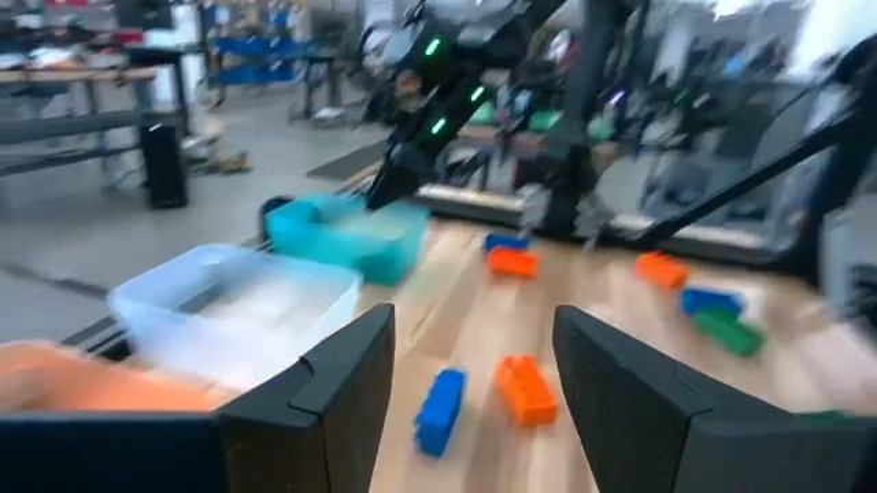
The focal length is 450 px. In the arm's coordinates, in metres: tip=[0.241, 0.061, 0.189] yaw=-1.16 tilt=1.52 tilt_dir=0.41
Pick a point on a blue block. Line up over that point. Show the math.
Blue block: pixel (436, 416)
Going straight down, the gripper lands: below the image
Offset right in the image ≈ -0.005 m
Offset up in the image ≈ 0.157 m
Image right, in the arm's axes = (cos(yaw), sin(yaw)) = (cos(-1.16), sin(-1.16)) = (0.399, -0.917)
Image up, in the arm's axes = (-sin(yaw), cos(yaw)) = (0.917, 0.399)
Move = offset right × image right + offset up × image up = -0.005 × (0.399, -0.917) + 0.157 × (0.917, 0.399) = (0.142, 0.067) m
Target = tip + move = (0.241, 0.061) + (0.142, 0.067) = (0.383, 0.128) m
Length of the move = √(0.142² + 0.067²) = 0.157 m
Lined up before the move (within 0.02 m)? 0.157 ≥ 0.02, so no
